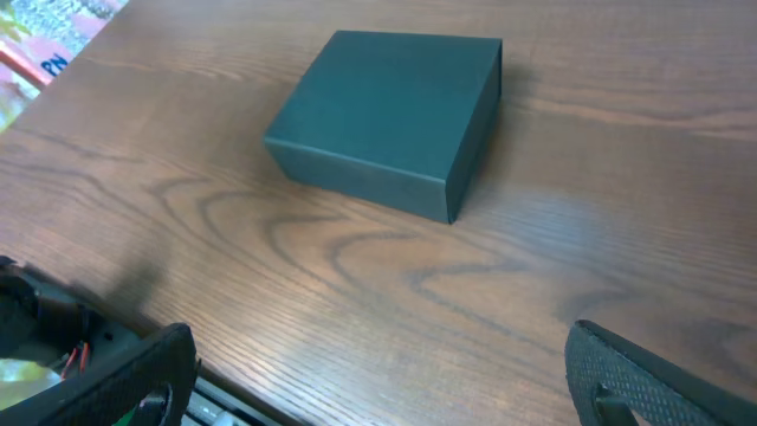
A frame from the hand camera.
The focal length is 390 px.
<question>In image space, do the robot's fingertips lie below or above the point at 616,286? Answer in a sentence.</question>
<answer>The robot's fingertips appear below the point at 616,286 in the shot.</answer>
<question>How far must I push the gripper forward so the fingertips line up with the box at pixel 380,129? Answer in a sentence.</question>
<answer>The gripper's remaining advance to be level with the box at pixel 380,129 is 29.1 cm.</answer>
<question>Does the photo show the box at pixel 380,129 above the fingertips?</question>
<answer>Yes.</answer>
